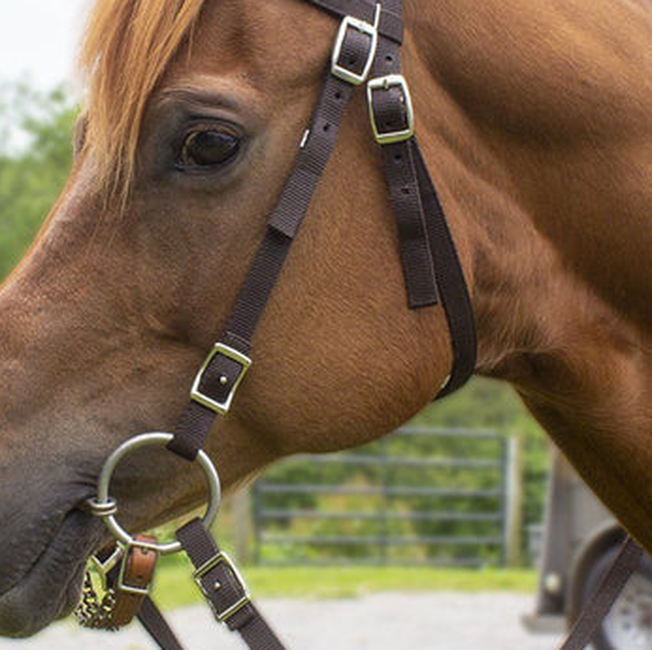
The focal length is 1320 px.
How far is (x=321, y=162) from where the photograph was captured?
2144 millimetres

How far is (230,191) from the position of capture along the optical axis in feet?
6.97

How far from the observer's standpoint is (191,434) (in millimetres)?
2126

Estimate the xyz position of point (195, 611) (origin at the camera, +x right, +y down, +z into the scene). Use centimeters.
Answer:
(-140, 305, 1427)

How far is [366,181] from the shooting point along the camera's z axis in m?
2.19

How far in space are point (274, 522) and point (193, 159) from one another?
2477 centimetres

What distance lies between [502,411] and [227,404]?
3155 centimetres

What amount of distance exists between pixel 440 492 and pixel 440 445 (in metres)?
8.14

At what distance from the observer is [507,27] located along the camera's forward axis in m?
2.29

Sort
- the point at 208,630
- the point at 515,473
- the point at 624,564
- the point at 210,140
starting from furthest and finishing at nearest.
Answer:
1. the point at 515,473
2. the point at 208,630
3. the point at 624,564
4. the point at 210,140

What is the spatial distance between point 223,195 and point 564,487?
9.51 m

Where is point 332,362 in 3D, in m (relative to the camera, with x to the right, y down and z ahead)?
(0.01, 0.06, 2.17)

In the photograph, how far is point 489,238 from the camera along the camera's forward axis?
89.6 inches

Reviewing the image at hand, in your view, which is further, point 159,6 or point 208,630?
point 208,630

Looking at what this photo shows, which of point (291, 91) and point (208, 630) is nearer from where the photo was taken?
point (291, 91)

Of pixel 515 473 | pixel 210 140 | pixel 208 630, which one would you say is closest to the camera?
pixel 210 140

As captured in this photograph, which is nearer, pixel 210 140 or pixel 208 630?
pixel 210 140

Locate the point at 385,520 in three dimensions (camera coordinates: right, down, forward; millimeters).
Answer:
(935, 3086, 21101)

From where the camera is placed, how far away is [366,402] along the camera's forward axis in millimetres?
2201

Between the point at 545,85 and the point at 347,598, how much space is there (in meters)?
13.2

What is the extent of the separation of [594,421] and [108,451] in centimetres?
83

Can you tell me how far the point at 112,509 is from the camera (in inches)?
83.1

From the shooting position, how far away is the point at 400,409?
2228mm
